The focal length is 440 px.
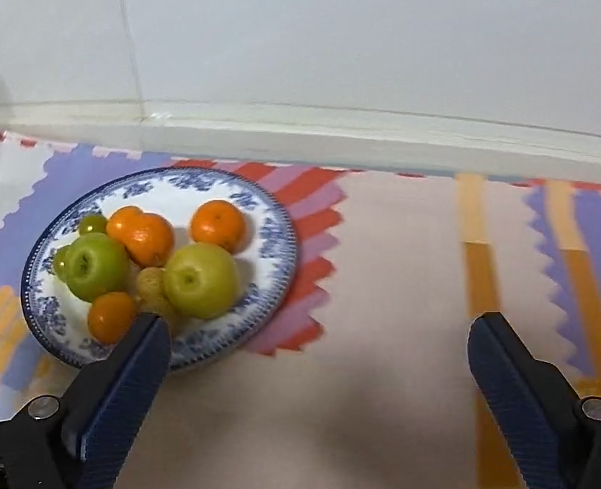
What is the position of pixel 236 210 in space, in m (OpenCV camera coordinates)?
(-0.048, -0.025, 0.325)

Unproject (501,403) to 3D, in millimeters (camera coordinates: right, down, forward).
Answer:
(44, 37, 88)

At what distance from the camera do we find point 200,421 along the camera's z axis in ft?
0.78

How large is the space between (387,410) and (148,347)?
0.589 feet

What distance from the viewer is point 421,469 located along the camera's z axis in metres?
0.21

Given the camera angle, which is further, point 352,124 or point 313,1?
point 352,124

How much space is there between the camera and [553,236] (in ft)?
1.09

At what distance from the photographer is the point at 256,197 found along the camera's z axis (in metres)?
0.37

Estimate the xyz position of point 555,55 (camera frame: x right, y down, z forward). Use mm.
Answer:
(210, -151, 297)

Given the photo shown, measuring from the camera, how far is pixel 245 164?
15.98 inches

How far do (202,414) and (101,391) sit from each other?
0.18 m

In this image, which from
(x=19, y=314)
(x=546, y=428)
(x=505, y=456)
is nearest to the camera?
(x=546, y=428)

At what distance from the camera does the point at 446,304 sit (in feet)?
0.96

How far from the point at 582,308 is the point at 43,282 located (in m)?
0.41

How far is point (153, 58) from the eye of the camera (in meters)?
0.38

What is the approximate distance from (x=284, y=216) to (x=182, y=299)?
115 millimetres

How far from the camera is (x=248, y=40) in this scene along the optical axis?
0.35 m

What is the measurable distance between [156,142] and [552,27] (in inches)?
15.05

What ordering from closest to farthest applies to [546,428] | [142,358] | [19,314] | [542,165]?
[546,428] → [142,358] → [19,314] → [542,165]

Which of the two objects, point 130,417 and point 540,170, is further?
point 540,170

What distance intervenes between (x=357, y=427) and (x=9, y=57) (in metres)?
0.51

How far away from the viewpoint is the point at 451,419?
0.23m

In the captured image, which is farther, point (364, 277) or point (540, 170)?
point (540, 170)
